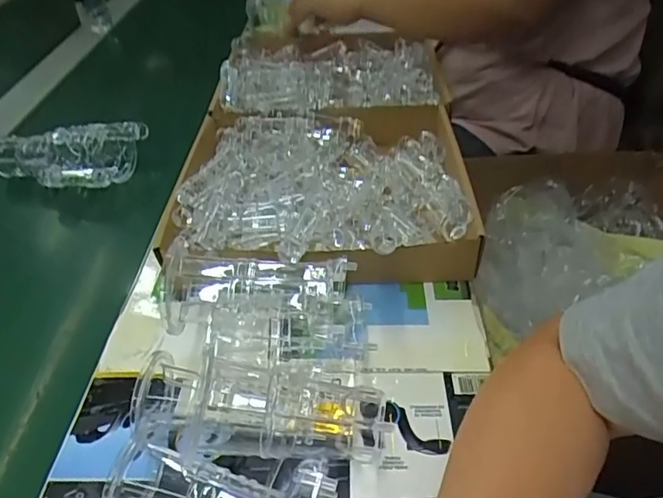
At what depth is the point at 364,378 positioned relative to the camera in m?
0.440

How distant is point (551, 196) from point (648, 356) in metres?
0.579

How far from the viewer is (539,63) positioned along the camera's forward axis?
845 mm

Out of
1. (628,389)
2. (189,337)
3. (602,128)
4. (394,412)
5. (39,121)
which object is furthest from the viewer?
(39,121)

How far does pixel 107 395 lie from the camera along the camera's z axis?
0.438 meters

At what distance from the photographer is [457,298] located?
500 mm

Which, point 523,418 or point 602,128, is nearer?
point 523,418

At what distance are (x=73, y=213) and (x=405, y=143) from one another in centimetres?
45.0

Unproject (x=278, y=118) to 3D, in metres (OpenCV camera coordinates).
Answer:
(-0.068, -0.166, 0.673)

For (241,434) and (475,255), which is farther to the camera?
(475,255)

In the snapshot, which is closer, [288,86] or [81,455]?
[81,455]

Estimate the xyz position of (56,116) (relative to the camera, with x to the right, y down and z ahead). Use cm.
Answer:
(-54.2, -26.1, 104.1)

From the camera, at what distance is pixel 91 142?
2.272ft

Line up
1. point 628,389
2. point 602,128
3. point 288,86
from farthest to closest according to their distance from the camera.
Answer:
point 602,128 → point 288,86 → point 628,389

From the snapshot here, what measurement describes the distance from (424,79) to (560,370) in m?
0.536

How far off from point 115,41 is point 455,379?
112.5 cm

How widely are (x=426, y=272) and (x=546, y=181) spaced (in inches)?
16.58

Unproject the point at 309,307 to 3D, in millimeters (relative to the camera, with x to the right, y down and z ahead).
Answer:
(-18, 47, 423)

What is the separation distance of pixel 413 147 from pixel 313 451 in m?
0.424

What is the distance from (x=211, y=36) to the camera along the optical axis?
117.3 centimetres

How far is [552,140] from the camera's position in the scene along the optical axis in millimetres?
897

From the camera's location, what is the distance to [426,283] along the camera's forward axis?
0.509 meters

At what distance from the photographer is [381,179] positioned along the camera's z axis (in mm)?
595
